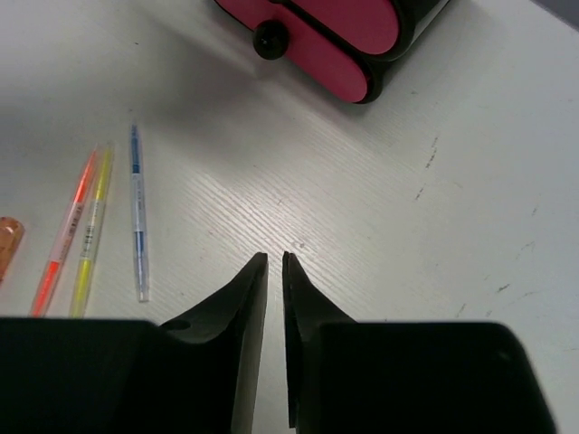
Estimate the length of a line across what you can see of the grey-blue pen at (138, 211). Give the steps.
Physical span ≈ 14.7 cm
Edges: (135, 125), (143, 301)
Span in the image = √((143 − 135)² + (301 − 125)²) = 176 px
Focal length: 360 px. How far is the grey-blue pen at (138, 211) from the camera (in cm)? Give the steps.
Distance from the camera = focal length × physical span ÷ span in the image = 360 × 14.7 ÷ 176 = 30.1 cm
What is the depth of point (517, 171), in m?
0.33
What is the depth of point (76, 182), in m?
0.28
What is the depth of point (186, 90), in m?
0.31
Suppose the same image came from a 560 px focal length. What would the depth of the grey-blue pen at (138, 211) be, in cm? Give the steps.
Distance from the camera = focal length × physical span ÷ span in the image = 560 × 14.7 ÷ 176 = 46.8 cm
